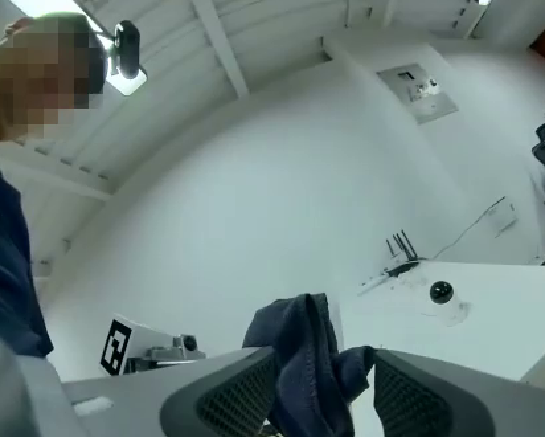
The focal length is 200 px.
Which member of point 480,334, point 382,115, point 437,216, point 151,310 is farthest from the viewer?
point 151,310

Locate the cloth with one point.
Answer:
(303, 371)

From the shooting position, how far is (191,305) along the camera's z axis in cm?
154.0

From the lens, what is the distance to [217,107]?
6.055 ft

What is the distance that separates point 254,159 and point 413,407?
1.67 meters

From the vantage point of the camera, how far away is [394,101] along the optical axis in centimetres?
121.5

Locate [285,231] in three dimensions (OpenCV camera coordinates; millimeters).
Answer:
(88, 89, 1448)

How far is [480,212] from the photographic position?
89.8 cm

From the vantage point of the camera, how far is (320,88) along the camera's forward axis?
161.0 centimetres

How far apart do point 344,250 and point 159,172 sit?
177.2 cm

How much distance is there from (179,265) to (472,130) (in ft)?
8.46

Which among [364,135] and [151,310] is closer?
[364,135]

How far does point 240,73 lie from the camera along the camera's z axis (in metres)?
1.59

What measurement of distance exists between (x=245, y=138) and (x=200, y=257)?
101.2cm

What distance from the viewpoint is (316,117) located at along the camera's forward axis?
5.103ft

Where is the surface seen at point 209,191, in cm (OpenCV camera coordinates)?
(-50.6, -22.1, 166.4)

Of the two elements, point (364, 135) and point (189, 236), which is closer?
point (364, 135)

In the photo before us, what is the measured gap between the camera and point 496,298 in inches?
10.28
